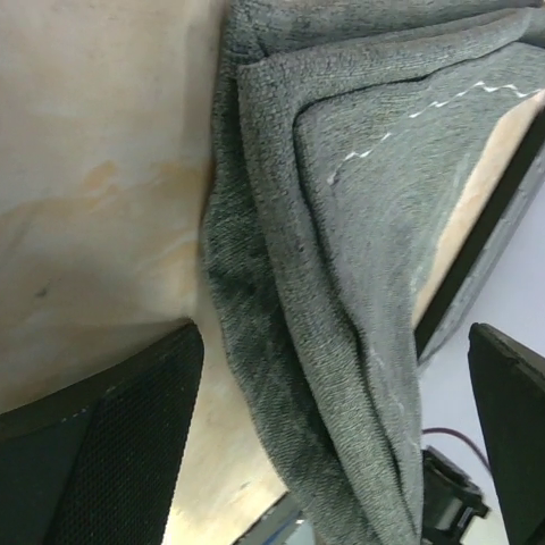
How far ahead of the fingertips is the cloth at 367,87, measured along the gripper's pointing direction (centimetres)? Reply in plain English.
That'd be 5.5 cm.
Sideways, where's the cloth at 367,87 compared to the fingertips (centimetres)? Reply in plain English.
Maybe 1.0 cm right.
